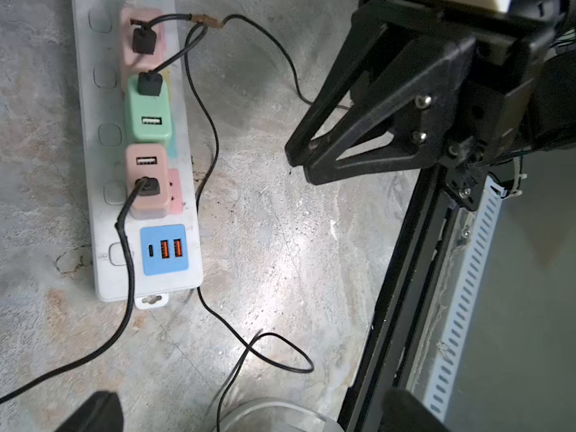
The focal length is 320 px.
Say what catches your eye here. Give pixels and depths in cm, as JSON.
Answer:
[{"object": "power strip", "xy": [97, 133], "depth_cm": 21.7}]

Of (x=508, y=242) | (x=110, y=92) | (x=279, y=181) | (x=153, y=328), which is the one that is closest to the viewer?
(x=110, y=92)

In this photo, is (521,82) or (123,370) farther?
(123,370)

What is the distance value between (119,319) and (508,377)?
484 millimetres

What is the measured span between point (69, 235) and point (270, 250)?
0.17m

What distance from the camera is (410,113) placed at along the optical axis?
0.17 metres

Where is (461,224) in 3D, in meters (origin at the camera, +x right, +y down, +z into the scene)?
(0.220, 0.010, 0.439)

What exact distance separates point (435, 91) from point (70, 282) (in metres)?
0.26

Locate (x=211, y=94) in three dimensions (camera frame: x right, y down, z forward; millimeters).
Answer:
(-74, -108, 297)

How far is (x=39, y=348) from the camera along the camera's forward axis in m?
0.21

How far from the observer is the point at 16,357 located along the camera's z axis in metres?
0.20

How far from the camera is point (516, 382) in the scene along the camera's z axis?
0.45m

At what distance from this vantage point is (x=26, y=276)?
0.21m

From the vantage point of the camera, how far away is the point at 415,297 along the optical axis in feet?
1.26

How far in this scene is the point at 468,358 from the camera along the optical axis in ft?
1.36

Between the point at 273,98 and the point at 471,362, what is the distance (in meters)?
0.38

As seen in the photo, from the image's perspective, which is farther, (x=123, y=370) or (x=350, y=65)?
(x=123, y=370)

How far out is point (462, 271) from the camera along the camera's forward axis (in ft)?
1.40
